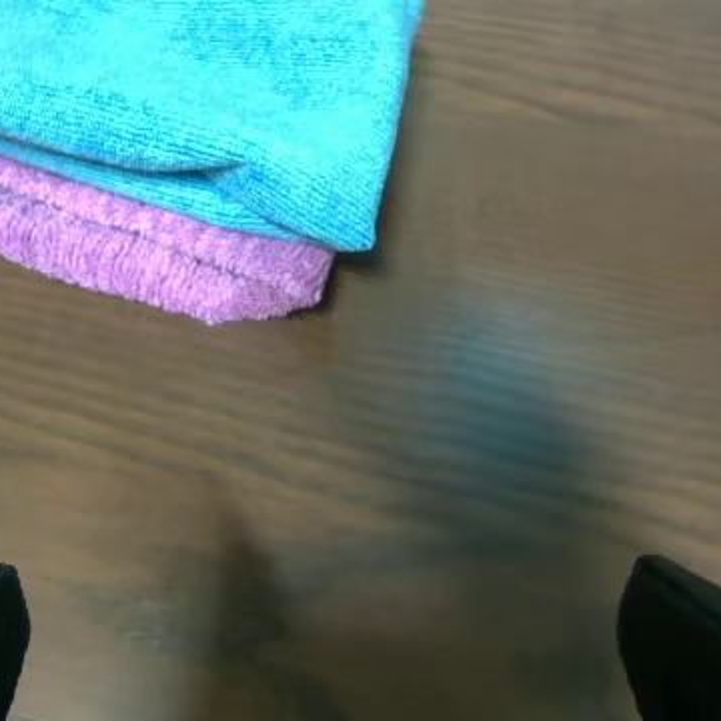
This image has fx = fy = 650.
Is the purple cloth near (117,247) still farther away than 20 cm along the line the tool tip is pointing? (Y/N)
N
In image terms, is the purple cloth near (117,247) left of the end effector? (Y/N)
Y
